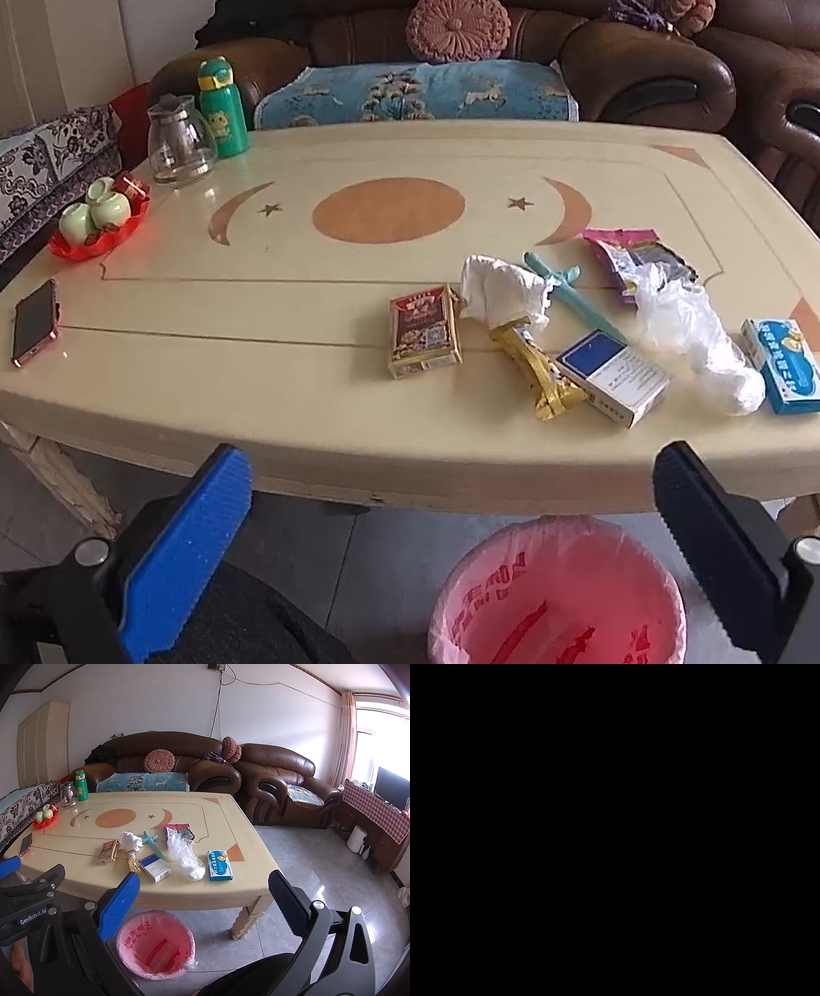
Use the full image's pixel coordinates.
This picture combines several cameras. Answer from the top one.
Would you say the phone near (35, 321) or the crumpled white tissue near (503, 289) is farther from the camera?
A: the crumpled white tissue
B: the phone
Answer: B
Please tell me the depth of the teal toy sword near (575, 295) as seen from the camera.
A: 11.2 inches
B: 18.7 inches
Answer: B
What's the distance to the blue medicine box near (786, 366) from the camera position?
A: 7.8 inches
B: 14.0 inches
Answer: B
